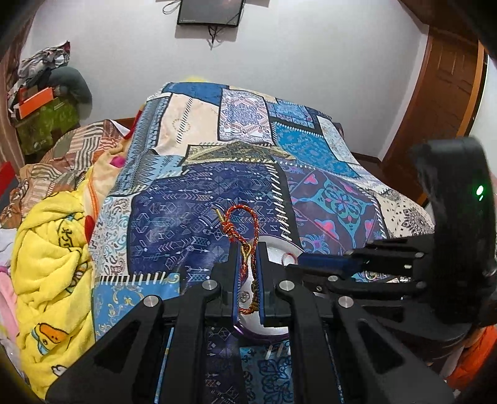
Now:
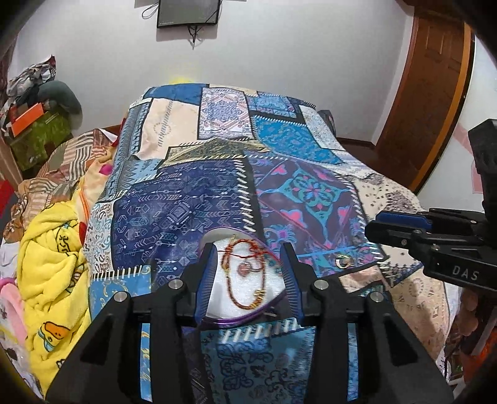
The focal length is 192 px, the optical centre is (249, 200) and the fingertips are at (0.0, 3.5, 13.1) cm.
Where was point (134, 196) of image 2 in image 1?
[158, 192]
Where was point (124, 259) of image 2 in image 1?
[144, 263]
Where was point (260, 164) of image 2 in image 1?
[292, 171]
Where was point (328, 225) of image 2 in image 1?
[356, 237]
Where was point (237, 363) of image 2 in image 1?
[280, 378]
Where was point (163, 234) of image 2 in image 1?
[196, 238]
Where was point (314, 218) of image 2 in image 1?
[345, 230]
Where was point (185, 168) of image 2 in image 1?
[216, 168]
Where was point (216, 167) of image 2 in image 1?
[249, 171]
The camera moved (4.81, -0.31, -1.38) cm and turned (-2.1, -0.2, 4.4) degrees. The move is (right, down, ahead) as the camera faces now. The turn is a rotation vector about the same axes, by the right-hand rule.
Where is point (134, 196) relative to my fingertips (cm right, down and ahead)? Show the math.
In image 1: (158, 192)
Lens distortion: too large to triangulate
Depth ≈ 24.1 cm
Right of the camera ≈ -16.5 cm
Down from the camera ≈ -0.6 cm
Offset = (right, down, depth) − fingertips = (-16.5, -0.6, 24.1) − (0.0, 3.5, 13.1) = (-16.5, -4.1, 11.0) cm
Between the fingers? no
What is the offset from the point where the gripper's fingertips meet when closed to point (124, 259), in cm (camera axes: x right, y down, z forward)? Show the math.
In image 1: (144, 263)
Lens distortion: too large to triangulate
Depth ≈ 19.6 cm
Right of the camera ≈ -15.8 cm
Down from the camera ≈ 7.5 cm
Offset = (right, down, depth) − fingertips = (-15.8, 7.5, 19.6) − (0.0, 3.5, 13.1) = (-15.8, 4.0, 6.5) cm
Between the fingers? no
